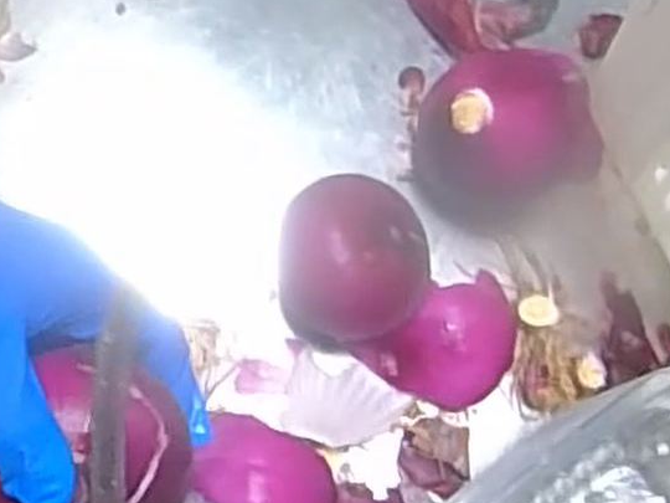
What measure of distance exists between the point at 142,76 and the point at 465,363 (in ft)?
0.754

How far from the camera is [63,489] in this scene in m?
0.301

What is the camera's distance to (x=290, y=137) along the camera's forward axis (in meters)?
0.534

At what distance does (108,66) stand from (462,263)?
217 mm

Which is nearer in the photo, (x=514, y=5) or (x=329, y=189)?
(x=329, y=189)

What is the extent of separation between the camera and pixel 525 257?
0.518 m

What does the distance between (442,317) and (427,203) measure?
7.3 cm

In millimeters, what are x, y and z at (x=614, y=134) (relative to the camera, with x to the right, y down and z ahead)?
(150, -63, 544)

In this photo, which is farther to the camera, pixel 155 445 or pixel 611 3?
pixel 611 3

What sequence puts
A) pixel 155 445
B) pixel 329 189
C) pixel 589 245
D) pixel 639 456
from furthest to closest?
pixel 589 245
pixel 329 189
pixel 639 456
pixel 155 445

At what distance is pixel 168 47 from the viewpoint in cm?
54.0

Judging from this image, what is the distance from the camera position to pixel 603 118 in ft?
1.806

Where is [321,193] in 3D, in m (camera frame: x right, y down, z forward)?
(-0.006, -0.027, 0.465)

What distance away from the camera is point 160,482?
0.328m

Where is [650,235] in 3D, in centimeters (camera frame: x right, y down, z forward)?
(16.6, -0.8, 53.2)

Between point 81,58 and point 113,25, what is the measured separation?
2.6 cm

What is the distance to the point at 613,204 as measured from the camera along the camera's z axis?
0.545m

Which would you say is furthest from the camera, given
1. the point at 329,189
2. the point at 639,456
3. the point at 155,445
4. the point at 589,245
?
the point at 589,245

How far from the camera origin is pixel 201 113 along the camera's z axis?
0.534 meters

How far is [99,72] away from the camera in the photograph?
1.753ft

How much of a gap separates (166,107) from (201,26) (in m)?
0.050

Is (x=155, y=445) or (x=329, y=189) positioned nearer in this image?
(x=155, y=445)

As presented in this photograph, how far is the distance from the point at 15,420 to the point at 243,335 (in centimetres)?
20.0
